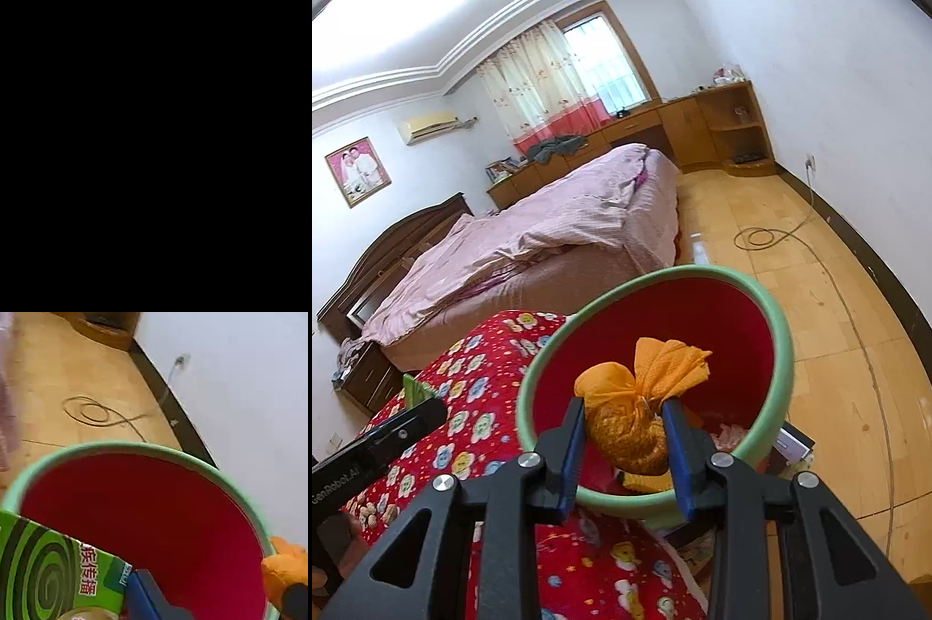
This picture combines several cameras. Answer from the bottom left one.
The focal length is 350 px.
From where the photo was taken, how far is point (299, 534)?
957 mm

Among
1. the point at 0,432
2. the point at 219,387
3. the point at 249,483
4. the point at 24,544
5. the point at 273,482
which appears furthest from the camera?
the point at 219,387

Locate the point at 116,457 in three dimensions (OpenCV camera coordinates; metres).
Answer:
(-0.037, -0.008, 0.347)

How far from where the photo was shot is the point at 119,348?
8.116ft

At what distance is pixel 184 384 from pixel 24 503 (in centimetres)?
153.8

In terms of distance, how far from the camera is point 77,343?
2300 mm

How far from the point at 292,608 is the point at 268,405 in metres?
1.073

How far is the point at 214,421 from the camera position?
1448 mm

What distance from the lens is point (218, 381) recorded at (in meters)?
1.446

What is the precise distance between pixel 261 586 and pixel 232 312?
1.320m

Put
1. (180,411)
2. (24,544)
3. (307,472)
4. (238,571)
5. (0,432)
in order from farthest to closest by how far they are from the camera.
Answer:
1. (180,411)
2. (307,472)
3. (0,432)
4. (238,571)
5. (24,544)

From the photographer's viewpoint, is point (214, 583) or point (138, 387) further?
point (138, 387)

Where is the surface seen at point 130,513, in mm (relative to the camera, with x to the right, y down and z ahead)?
(-26, 52, 387)

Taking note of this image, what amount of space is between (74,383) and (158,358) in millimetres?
543

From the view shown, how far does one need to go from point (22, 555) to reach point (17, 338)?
2271mm

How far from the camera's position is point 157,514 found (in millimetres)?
390

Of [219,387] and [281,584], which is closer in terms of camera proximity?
[281,584]

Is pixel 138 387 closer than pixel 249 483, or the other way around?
pixel 249 483

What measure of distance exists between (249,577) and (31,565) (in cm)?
26.5

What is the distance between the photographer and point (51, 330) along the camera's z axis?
7.744ft

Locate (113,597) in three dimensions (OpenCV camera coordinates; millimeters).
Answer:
(-12, 45, 114)

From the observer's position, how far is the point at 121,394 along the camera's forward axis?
6.110 feet

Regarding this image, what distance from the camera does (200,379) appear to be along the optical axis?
1.566 m
